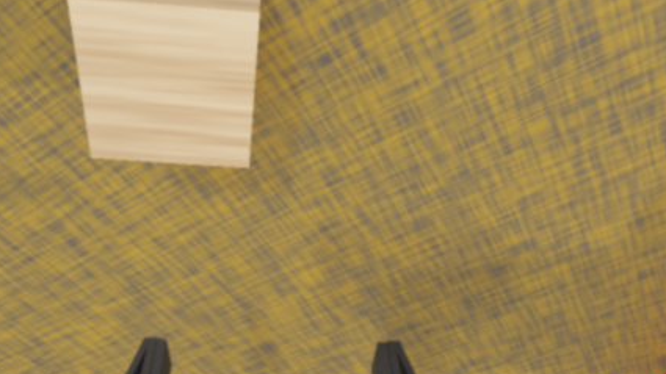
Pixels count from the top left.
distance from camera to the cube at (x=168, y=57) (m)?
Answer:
0.103 meters
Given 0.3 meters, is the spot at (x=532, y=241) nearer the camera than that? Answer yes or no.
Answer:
yes
